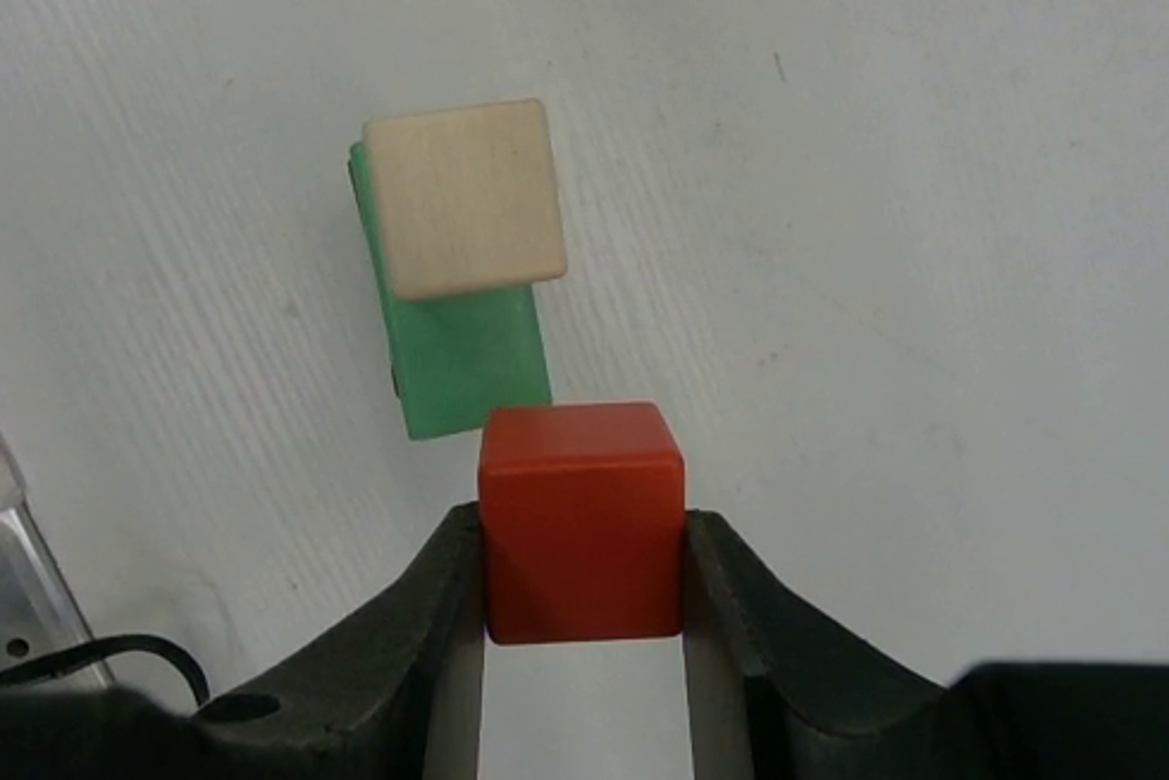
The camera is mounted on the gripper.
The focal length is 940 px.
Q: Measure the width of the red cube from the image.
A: 1.1 inches
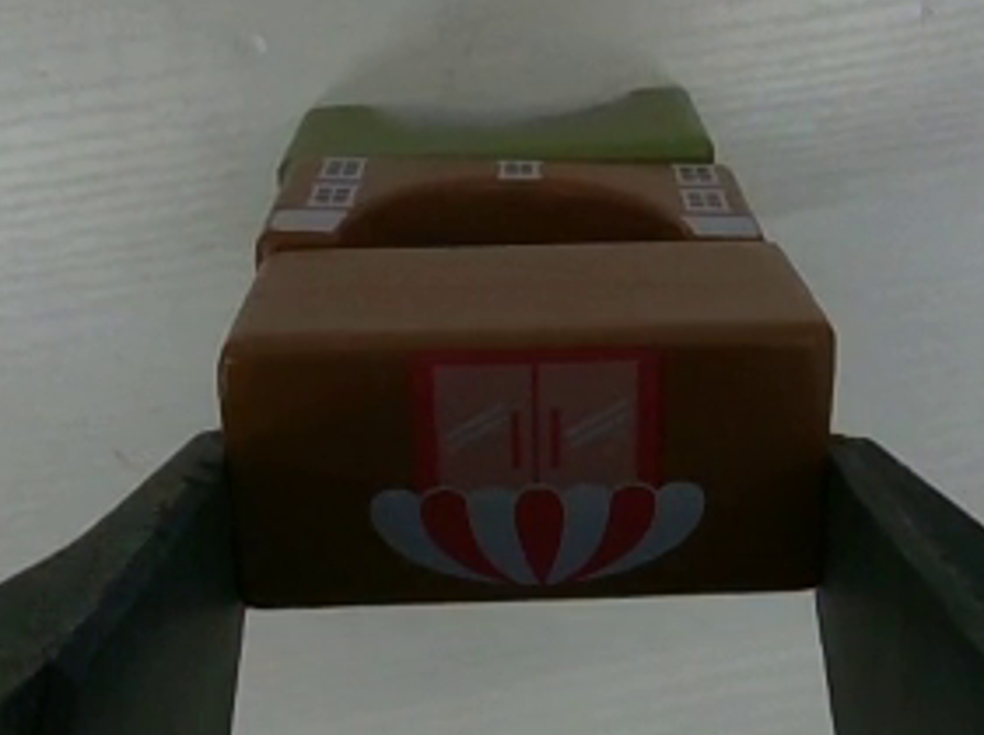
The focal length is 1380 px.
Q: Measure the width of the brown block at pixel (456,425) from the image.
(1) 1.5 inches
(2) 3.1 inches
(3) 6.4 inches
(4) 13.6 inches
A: 1
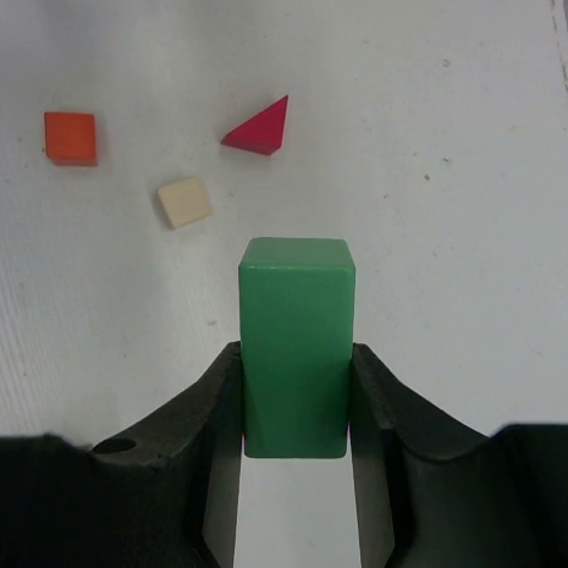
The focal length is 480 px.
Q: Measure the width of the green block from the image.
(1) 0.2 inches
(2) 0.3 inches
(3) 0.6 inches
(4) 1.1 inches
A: 4
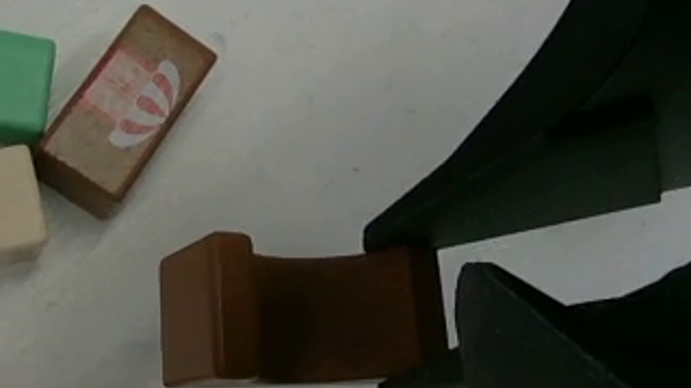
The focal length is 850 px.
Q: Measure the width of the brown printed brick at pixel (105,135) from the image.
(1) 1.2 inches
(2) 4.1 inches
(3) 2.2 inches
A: 1
